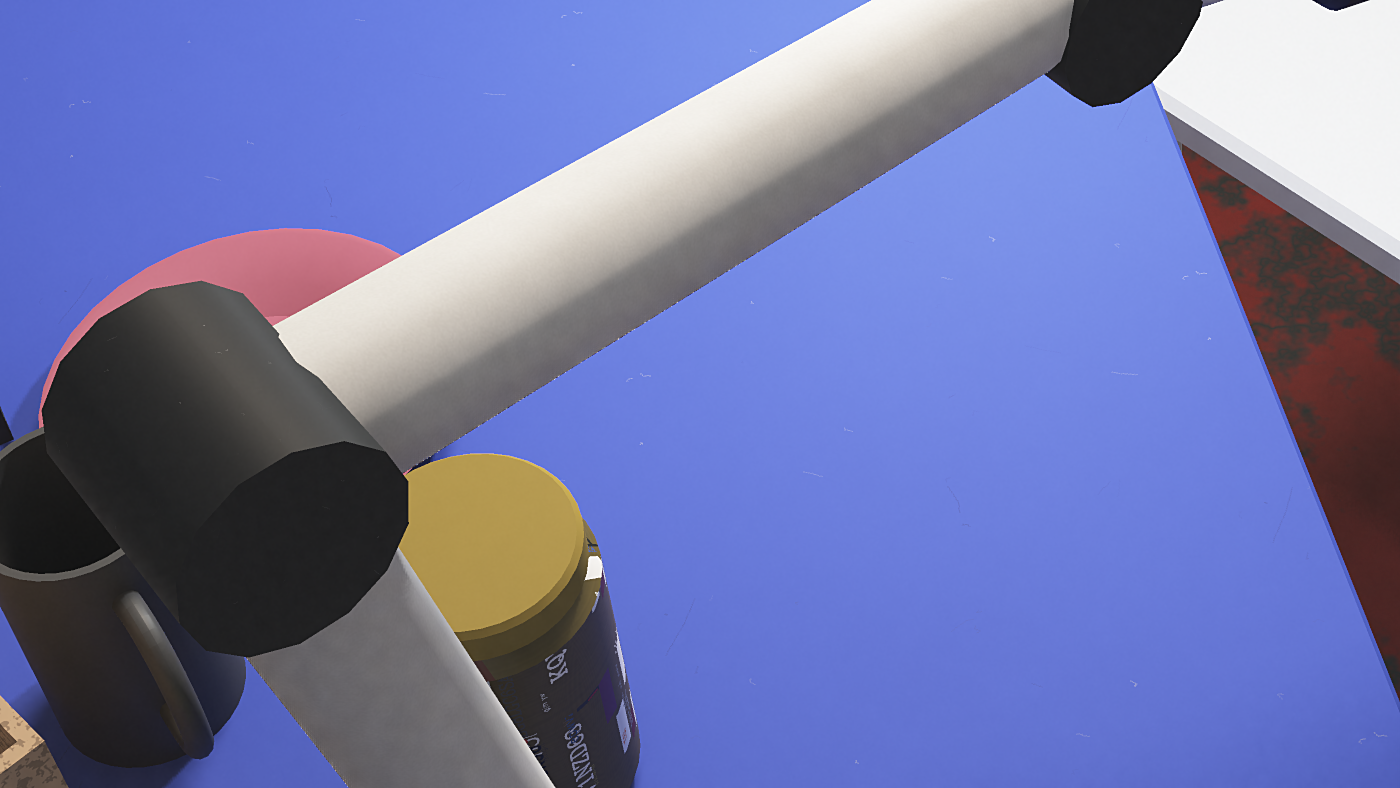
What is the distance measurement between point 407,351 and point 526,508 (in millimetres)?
284

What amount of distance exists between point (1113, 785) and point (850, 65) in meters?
0.326

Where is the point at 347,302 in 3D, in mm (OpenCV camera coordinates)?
(-74, -19, 564)

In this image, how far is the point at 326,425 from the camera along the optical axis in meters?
0.523

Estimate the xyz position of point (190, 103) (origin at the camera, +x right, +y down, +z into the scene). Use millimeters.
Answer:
(-223, -127, 1173)

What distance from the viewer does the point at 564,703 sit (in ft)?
2.775

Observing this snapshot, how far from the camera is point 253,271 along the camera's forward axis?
1.083 metres

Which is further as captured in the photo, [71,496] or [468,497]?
[71,496]

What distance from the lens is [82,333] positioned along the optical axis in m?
1.064

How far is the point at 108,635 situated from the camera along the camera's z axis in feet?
2.910

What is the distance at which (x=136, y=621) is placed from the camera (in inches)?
34.09

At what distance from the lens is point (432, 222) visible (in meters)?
1.108

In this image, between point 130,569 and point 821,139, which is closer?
point 821,139

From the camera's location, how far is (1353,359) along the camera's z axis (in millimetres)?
2015

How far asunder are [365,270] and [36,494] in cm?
19.9

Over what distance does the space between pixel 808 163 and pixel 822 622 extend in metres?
0.333

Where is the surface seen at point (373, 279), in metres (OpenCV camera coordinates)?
(-0.070, -0.025, 0.575)

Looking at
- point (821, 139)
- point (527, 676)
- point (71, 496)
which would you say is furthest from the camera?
point (71, 496)

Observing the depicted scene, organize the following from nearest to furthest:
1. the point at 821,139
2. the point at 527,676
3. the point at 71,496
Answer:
the point at 821,139 < the point at 527,676 < the point at 71,496

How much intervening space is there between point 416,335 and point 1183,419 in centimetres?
49.7

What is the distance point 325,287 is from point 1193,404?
1.134 feet

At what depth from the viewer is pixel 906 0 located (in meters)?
0.700
